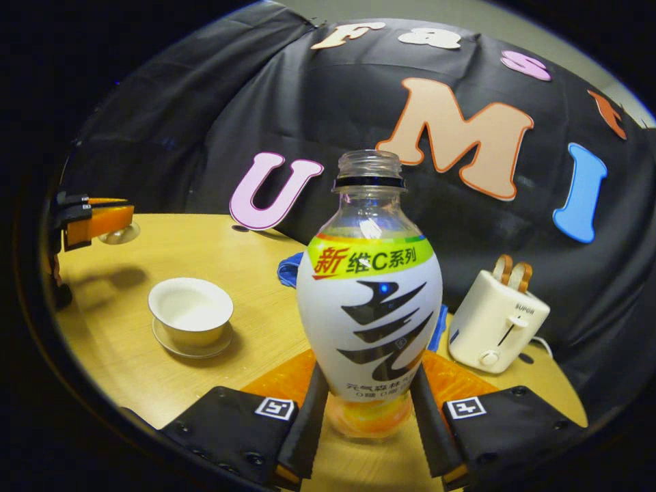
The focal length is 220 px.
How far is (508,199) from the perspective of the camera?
0.415 m

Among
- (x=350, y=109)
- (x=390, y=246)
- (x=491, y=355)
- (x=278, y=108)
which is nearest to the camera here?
(x=390, y=246)

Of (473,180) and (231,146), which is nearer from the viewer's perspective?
(473,180)

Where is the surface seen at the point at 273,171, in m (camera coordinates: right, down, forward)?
(-0.210, -0.309, 0.757)

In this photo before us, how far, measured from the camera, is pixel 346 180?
86mm

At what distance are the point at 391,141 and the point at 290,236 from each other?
48.0cm

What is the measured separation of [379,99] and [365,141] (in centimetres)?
18.1

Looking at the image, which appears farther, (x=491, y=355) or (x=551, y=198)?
(x=551, y=198)

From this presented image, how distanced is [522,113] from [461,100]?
201mm

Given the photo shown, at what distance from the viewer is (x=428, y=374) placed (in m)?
0.087

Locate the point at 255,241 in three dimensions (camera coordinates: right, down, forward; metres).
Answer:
(-0.217, -0.016, 0.629)

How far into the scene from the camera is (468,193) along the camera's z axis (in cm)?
46.6

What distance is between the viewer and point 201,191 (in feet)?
2.719

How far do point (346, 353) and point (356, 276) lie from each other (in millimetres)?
36

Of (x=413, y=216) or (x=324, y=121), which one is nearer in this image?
(x=413, y=216)

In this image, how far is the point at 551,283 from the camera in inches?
13.66

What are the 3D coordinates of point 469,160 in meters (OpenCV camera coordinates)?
(0.353, -0.259, 0.444)

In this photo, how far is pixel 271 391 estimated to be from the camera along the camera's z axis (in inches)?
3.17

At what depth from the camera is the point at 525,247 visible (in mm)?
404

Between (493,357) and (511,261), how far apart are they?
0.206 metres

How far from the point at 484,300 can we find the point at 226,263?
0.489 m

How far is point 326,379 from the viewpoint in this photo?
95 millimetres

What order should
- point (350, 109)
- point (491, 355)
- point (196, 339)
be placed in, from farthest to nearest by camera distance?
point (350, 109) > point (491, 355) > point (196, 339)
